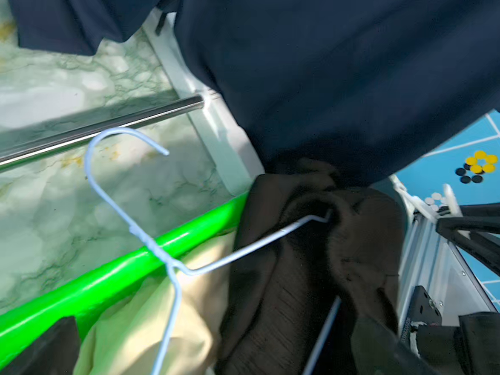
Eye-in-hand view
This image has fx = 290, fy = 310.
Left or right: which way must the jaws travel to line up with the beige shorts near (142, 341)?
Left.
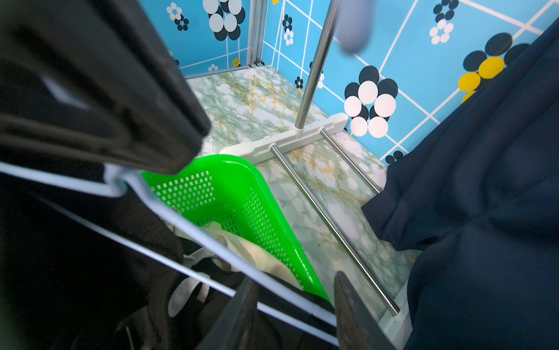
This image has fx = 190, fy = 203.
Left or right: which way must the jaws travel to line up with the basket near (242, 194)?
Left.
